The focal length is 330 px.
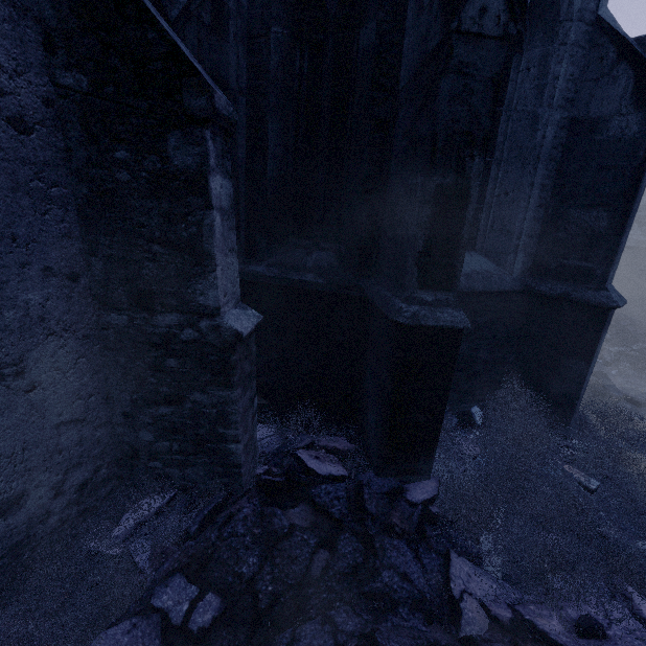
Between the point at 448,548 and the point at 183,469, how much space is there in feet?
8.80

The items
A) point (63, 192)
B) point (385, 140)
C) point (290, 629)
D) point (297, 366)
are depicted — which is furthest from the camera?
point (297, 366)

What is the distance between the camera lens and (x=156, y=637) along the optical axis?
2192 millimetres

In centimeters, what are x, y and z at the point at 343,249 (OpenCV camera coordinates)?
(30, -108, 489)

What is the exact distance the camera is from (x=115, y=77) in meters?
2.35

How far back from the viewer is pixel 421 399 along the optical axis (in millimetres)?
3493

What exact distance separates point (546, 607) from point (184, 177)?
14.8 ft

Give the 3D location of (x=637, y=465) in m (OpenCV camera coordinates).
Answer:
(3.87, 1.76, 4.12)

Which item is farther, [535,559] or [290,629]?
[535,559]

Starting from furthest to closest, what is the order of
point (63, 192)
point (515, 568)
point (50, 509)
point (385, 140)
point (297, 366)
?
point (297, 366) → point (385, 140) → point (515, 568) → point (50, 509) → point (63, 192)

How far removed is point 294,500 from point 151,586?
1298mm

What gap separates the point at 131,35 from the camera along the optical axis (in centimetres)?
227

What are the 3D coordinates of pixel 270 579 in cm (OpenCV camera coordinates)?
(-39, 188, 245)

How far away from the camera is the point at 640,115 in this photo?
13.6ft

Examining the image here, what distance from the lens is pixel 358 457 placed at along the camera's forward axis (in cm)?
425

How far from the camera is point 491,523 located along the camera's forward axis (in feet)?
11.2

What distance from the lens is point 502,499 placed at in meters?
3.83

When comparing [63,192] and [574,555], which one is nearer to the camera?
[63,192]

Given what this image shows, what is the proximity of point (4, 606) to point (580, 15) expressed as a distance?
8400mm

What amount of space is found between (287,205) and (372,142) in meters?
1.48

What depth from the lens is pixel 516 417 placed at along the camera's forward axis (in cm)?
535

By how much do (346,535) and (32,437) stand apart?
263 centimetres

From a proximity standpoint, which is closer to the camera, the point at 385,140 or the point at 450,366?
the point at 450,366
